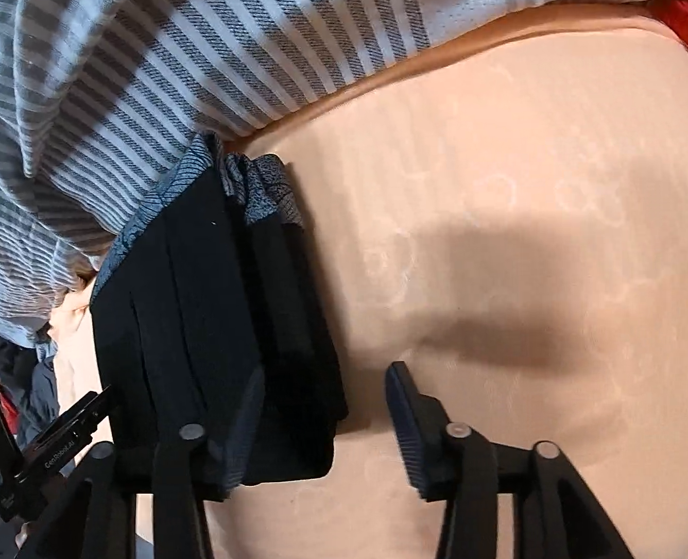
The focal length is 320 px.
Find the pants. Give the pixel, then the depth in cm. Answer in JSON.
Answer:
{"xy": [208, 331], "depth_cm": 14.5}

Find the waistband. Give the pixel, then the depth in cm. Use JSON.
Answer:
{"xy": [259, 187], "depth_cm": 16.5}

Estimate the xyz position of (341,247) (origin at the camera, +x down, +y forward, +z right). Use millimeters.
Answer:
(-18, 175, -1)

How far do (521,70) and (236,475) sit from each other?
218mm

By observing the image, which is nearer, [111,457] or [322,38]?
[111,457]

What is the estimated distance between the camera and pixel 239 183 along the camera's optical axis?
16.0 centimetres

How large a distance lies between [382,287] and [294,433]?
8.3 centimetres

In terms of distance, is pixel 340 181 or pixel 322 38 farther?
pixel 340 181

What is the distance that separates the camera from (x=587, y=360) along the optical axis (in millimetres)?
113

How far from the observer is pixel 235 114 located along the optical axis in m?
0.17

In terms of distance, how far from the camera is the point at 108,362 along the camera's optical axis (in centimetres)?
21.6

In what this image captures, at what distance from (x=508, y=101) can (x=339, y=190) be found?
0.361 feet

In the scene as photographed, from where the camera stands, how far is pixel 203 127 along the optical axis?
0.17 m

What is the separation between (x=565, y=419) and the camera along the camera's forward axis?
11.5cm

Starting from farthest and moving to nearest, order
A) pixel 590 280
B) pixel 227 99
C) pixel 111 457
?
pixel 227 99 → pixel 590 280 → pixel 111 457

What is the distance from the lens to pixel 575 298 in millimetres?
119

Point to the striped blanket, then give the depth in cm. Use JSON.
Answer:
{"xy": [151, 84], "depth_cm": 13.1}

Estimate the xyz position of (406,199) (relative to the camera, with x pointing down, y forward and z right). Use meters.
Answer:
(-0.041, 0.159, 0.032)

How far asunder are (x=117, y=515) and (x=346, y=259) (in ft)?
0.51

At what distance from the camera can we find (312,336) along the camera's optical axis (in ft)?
0.47
